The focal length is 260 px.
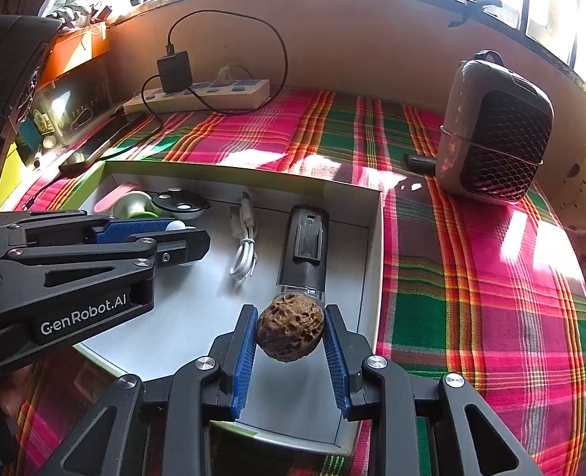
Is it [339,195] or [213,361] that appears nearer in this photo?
[213,361]

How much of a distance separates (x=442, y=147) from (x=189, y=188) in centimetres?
22.2

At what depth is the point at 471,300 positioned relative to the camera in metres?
0.146

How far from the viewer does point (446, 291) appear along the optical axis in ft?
0.498

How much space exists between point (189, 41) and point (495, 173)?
518mm

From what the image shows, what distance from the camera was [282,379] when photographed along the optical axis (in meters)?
0.119

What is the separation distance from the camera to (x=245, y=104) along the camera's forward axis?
32.7cm

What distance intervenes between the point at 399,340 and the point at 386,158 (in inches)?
7.50

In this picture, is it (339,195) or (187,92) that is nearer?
(339,195)

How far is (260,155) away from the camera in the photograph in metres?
0.246

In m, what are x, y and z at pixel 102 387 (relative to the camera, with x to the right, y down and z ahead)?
(-0.095, 0.074, 0.088)

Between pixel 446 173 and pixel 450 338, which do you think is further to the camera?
pixel 446 173

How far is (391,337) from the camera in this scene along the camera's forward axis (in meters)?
0.134

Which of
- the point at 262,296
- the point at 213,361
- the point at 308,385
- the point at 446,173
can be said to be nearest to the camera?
the point at 213,361

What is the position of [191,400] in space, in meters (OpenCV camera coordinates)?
(-0.028, 0.045, 0.058)

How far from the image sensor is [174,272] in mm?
159

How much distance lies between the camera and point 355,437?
7.3 centimetres

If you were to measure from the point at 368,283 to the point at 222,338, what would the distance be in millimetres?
87

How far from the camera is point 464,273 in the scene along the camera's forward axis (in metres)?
0.160

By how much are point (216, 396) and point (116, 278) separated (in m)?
0.048

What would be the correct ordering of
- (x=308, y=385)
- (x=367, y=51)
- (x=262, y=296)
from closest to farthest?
(x=308, y=385)
(x=262, y=296)
(x=367, y=51)

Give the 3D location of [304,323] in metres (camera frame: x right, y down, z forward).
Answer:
(0.005, 0.034, 0.101)

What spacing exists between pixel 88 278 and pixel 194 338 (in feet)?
0.266
